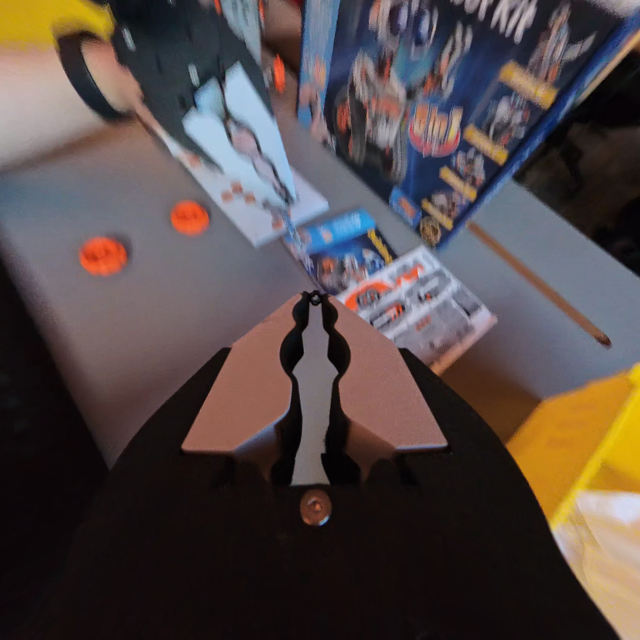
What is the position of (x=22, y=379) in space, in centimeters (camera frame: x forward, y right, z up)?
(20.9, -23.2, -4.7)

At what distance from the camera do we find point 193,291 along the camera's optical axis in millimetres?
285

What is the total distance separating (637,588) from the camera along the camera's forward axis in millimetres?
175

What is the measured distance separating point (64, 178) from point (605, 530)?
63.3 cm

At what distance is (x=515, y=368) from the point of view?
310 millimetres

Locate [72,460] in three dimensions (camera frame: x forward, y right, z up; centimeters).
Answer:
(19.6, -18.0, -10.2)

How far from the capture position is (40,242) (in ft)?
0.917

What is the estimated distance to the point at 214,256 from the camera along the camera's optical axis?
1.010 feet

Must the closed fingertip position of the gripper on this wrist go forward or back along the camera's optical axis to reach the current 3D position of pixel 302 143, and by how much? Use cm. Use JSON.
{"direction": "forward", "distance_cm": 26.5}

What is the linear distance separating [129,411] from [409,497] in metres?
0.257

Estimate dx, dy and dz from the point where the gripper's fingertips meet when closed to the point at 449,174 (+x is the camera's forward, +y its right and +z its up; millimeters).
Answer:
(144, 144, 148)

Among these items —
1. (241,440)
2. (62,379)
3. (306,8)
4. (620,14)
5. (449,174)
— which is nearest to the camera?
(241,440)

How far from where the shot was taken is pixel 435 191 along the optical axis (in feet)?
1.052

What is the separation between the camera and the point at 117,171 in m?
0.335

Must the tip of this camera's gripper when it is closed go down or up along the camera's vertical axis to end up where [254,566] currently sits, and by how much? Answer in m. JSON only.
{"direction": "down", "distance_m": 0.053}

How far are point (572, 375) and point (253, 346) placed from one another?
1.301 feet

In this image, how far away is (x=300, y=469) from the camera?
231 millimetres

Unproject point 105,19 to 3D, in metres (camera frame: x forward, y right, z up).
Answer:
(0.409, -0.327, 0.457)

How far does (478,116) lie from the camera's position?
25.0 centimetres

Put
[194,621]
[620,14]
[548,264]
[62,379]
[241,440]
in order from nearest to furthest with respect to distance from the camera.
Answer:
1. [194,621]
2. [241,440]
3. [620,14]
4. [62,379]
5. [548,264]

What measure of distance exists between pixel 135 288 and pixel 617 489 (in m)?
0.518

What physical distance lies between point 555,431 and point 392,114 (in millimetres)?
362

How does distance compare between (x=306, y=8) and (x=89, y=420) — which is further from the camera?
(x=306, y=8)

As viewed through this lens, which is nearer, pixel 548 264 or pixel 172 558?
pixel 172 558

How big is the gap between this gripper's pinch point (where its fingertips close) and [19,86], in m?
0.328

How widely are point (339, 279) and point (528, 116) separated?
0.217 m

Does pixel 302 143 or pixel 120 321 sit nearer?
pixel 120 321
